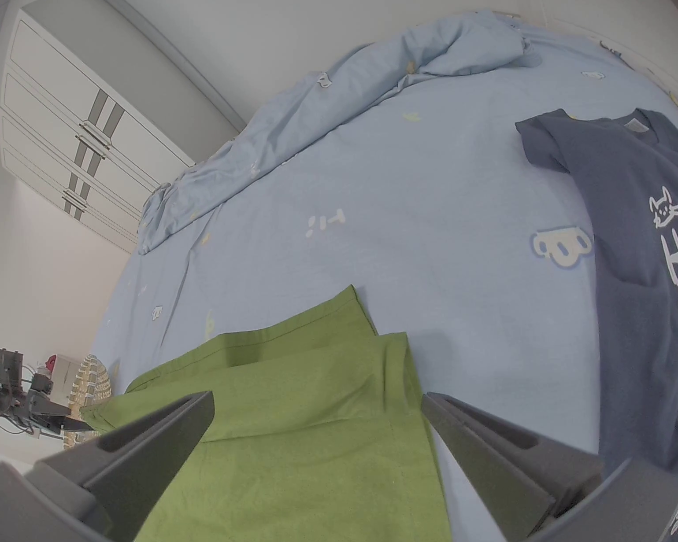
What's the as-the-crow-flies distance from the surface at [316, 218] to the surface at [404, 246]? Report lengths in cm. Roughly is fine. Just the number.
12
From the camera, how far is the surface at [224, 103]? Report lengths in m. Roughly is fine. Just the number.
1.14
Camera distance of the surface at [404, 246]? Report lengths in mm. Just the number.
195
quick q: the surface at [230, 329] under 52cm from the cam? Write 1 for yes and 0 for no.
1
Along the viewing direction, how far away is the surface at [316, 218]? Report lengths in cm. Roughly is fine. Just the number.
28
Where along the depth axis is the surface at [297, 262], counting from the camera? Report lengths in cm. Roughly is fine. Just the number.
25
